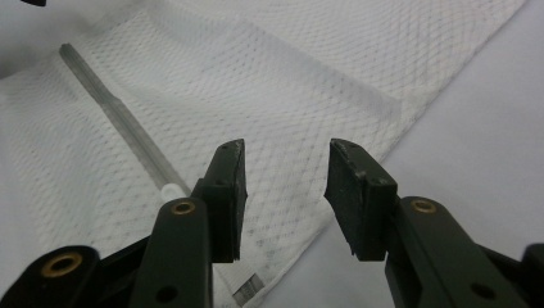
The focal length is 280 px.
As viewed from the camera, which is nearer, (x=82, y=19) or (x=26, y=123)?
(x=26, y=123)

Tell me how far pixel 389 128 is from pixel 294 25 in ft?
0.383

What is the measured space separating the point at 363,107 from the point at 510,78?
0.272 feet

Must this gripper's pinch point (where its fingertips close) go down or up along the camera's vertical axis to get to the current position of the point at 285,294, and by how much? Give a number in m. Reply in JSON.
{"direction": "down", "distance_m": 0.055}

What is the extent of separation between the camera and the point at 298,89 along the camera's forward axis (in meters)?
0.185

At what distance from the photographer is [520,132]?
142 mm

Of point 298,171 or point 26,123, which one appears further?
point 26,123

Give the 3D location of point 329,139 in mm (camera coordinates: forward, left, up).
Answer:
(161, -34, 9)

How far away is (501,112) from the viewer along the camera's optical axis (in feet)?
0.490

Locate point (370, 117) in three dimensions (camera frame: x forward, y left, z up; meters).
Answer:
(0.163, -0.058, 0.022)

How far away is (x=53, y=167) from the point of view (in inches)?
7.75

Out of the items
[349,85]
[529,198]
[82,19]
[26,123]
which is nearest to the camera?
[529,198]

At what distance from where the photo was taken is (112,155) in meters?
0.178

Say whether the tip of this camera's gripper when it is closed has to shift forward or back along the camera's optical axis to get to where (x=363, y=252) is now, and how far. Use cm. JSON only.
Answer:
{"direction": "back", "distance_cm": 3.3}

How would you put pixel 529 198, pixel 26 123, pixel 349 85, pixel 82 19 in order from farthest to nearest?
1. pixel 82 19
2. pixel 26 123
3. pixel 349 85
4. pixel 529 198

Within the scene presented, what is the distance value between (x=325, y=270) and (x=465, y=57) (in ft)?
0.508

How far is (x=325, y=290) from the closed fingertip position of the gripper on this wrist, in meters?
0.056

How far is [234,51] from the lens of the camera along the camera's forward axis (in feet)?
0.707

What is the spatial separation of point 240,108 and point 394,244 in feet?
0.453

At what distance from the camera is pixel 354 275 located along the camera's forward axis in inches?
4.92

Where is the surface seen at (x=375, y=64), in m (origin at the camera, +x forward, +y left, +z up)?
(0.181, -0.068, 0.059)

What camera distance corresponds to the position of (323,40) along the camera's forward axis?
20.4cm

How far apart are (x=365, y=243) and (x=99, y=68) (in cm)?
26.2

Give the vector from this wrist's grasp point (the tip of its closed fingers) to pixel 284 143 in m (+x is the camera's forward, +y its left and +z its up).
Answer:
(0.054, 0.001, 0.015)

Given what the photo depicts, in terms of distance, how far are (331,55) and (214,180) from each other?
0.491ft

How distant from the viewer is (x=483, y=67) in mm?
166

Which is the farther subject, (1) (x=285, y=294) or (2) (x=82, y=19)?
(2) (x=82, y=19)
